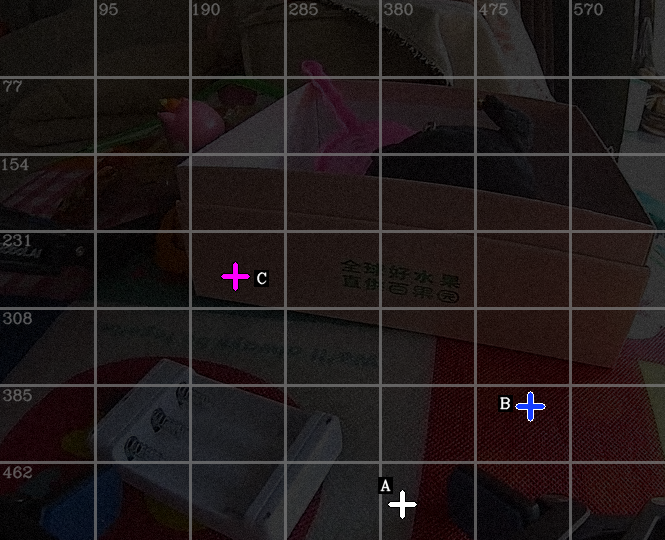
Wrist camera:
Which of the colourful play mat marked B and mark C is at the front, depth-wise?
The colourful play mat marked B.

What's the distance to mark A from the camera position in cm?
Approx. 14.1 centimeters.

